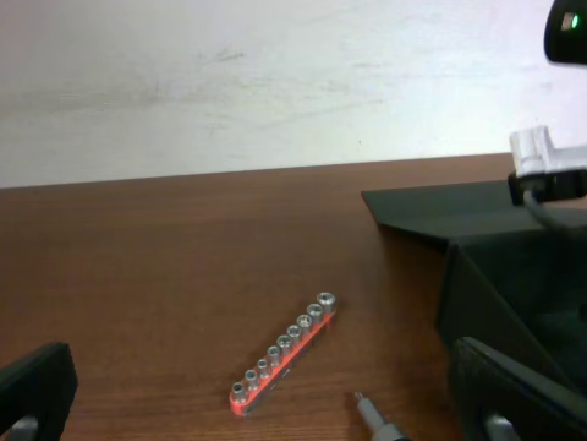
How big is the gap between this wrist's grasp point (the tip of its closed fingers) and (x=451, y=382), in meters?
0.047

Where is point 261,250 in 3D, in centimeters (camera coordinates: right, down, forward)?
(-3.7, 3.3, 44.0)

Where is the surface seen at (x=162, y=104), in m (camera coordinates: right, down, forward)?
(-0.192, -0.169, 0.566)

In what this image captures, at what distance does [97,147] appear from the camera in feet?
1.932

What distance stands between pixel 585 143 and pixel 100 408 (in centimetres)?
74.4

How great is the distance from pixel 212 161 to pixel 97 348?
35.9 cm

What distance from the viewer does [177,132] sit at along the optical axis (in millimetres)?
589

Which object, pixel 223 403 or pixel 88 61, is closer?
pixel 223 403

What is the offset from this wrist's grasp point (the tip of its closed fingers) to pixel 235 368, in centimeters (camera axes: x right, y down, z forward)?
(-3.7, 8.0, 20.9)

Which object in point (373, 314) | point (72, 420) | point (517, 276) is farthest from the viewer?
point (373, 314)

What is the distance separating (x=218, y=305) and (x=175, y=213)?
0.650 feet

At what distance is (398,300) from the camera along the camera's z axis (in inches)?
14.35

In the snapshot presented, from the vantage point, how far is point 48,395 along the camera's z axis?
8.0 cm

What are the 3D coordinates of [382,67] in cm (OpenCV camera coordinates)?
(12.3, -21.3, 56.6)

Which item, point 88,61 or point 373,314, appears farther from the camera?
point 88,61

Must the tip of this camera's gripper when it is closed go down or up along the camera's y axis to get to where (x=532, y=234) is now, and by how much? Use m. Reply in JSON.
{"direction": "up", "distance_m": 0.024}

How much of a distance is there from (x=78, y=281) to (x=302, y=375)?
0.259 metres

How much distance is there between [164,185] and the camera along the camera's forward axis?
596mm

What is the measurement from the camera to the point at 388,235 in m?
0.456

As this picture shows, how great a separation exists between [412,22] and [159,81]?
0.354m

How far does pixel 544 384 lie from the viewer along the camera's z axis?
0.236ft

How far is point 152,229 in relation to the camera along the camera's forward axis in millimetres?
487

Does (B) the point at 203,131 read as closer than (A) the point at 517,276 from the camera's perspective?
No

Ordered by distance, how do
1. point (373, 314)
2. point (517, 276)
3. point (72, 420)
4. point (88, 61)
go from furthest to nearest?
point (88, 61)
point (373, 314)
point (517, 276)
point (72, 420)

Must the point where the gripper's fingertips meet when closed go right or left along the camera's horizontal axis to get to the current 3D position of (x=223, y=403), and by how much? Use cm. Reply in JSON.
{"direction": "left", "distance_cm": 4.2}

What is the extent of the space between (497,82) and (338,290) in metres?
0.420

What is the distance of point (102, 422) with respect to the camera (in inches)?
10.40
